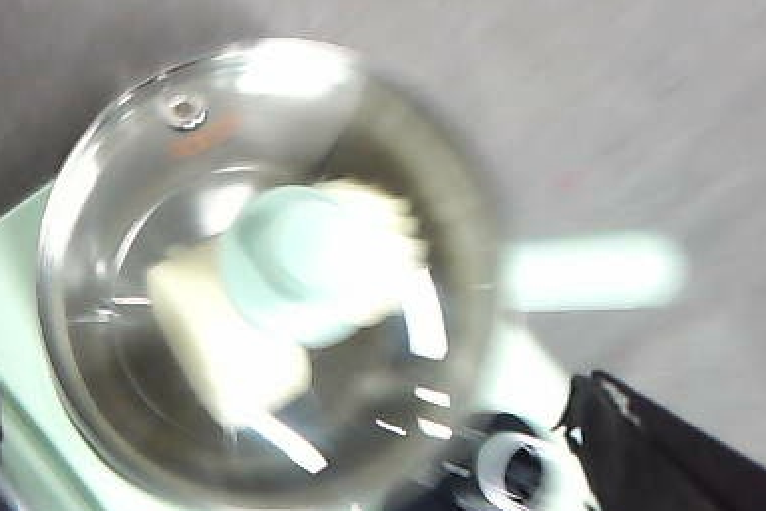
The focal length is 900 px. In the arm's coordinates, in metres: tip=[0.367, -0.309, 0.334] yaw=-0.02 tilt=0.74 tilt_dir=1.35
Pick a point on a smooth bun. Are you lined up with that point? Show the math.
Smooth bun: pixel (225, 337)
Spot straight below the gripper: (199, 477)
Gap right in the image ≈ 0.007 m
Gap up in the image ≈ 0.042 m
Image right, in the arm's axes = (cos(yaw), sin(yaw)) = (cos(-0.02), sin(-0.02)) = (1.000, -0.020)
Image up, in the arm's axes = (-sin(yaw), cos(yaw)) = (0.020, 1.000)
Move = gap right · image right + gap up · image up = 0.007 · (1.000, -0.020) + 0.042 · (0.020, 1.000) = (0.008, 0.042) m
Target = tip + move = (0.367, -0.309) + (0.008, 0.042) = (0.375, -0.267) m
Length of the move = √(0.008² + 0.042²) = 0.043 m
Lined up (within 0.02 m)? 0.043 ≥ 0.02, so no
